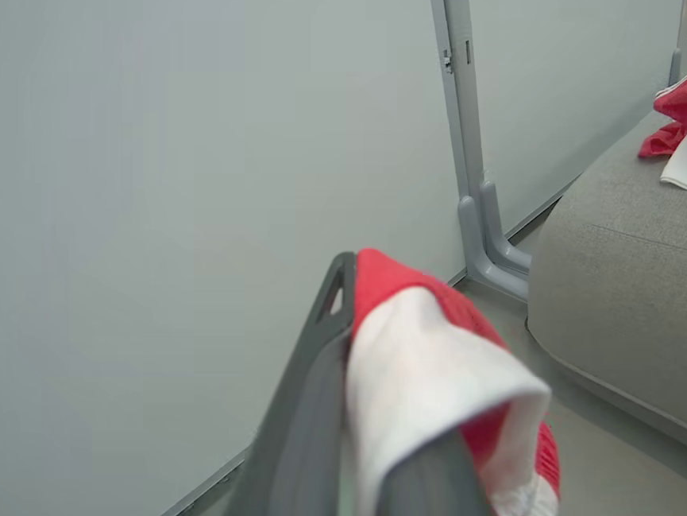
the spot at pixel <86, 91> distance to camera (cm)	38
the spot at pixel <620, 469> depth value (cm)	52
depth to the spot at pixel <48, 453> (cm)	46
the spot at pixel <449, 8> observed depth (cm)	60
